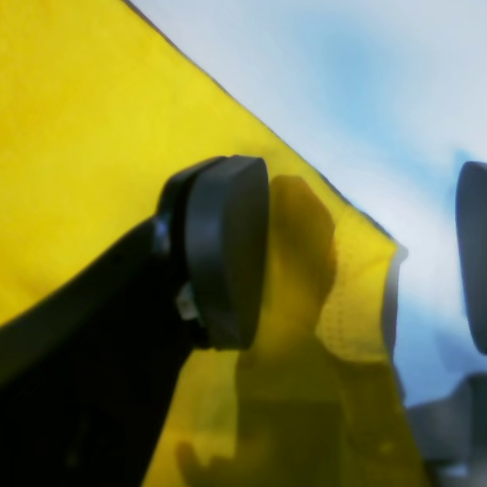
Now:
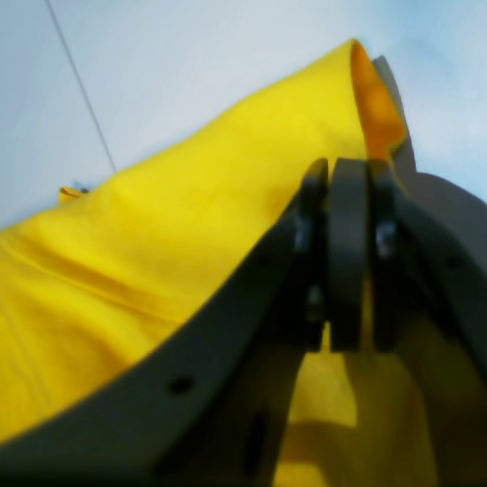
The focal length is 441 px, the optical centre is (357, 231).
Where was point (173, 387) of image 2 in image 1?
on the gripper
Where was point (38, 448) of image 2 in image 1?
on the gripper
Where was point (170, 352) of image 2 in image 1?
on the gripper
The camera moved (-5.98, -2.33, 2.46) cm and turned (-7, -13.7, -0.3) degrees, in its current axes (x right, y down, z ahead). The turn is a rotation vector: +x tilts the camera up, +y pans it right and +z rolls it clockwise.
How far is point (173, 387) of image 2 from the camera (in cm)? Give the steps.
Same point in image 1: it moves with the camera, so can't triangulate
Depth: about 5.8 cm
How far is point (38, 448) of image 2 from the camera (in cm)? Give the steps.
Same point in image 1: it moves with the camera, so can't triangulate
Depth: about 4.6 cm
